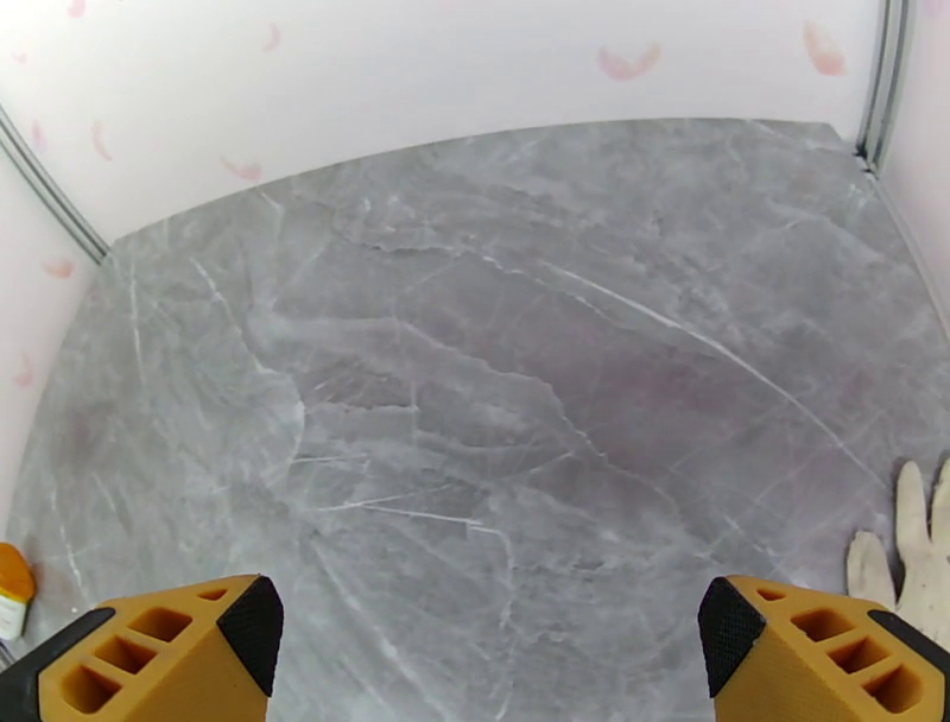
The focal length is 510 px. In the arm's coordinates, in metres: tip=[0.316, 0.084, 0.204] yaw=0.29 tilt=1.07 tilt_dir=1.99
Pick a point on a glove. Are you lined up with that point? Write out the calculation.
Glove: at (866, 575)
Where the gripper would land if lowered vertically: (573, 635)
Error right in the picture: about 0.187 m
Error up in the picture: about 0.000 m
Picture right, in the arm's axes = (cos(yaw), sin(yaw)) = (cos(0.29), sin(0.29)) = (0.958, 0.286)
Picture up, in the arm's axes = (-sin(yaw), cos(yaw)) = (-0.286, 0.958)
Move = error right * picture right + error up * picture up = 0.187 * (0.958, 0.286) + 0.000 * (-0.286, 0.958) = (0.179, 0.053) m
Goal = tip + move = (0.316, 0.084) + (0.179, 0.053) = (0.495, 0.137) m
Length of the move = sqrt(0.179^2 + 0.053^2) = 0.187 m
Lined up (within 0.02 m)? 0.187 >= 0.02, so no
